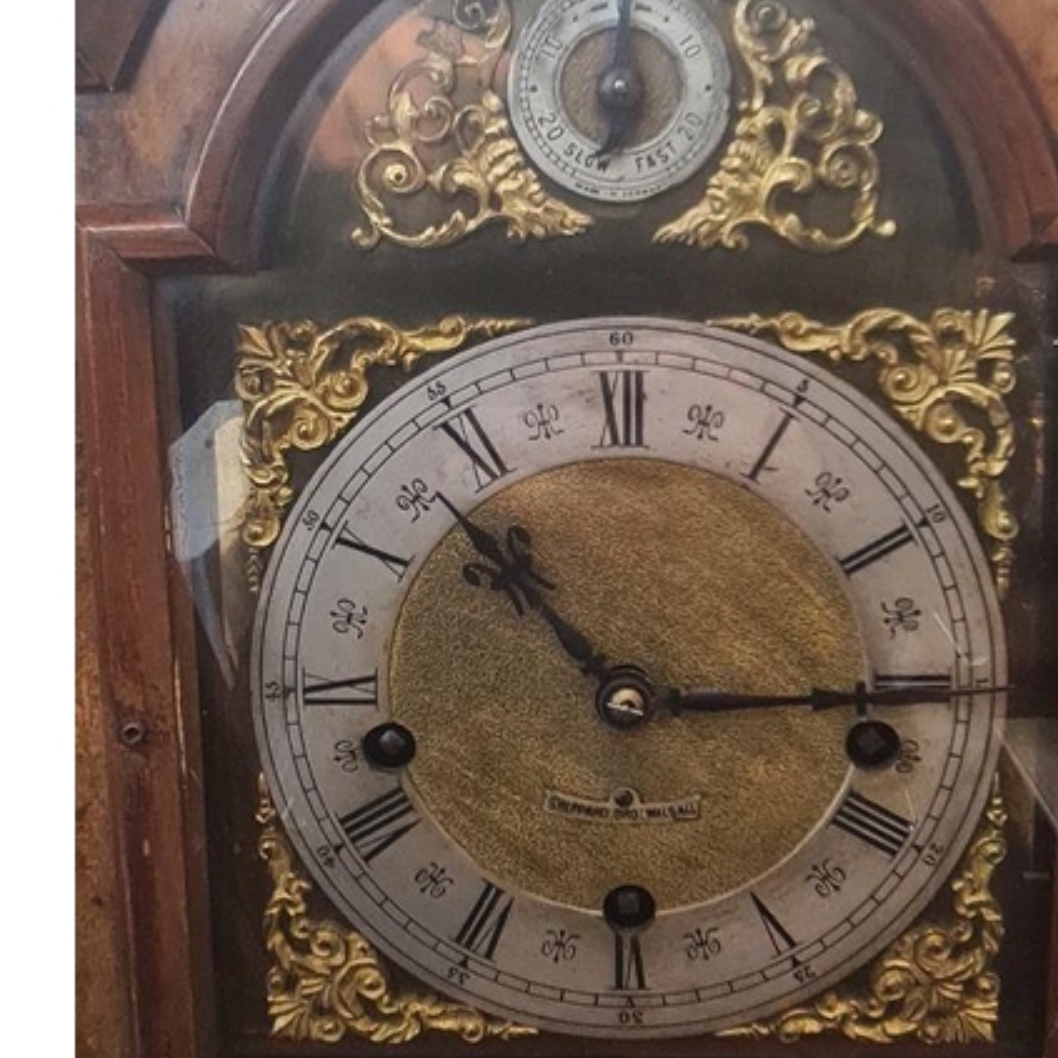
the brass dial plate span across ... 4 inches.
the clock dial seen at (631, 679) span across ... 6 inches.
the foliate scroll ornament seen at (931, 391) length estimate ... 3 inches.
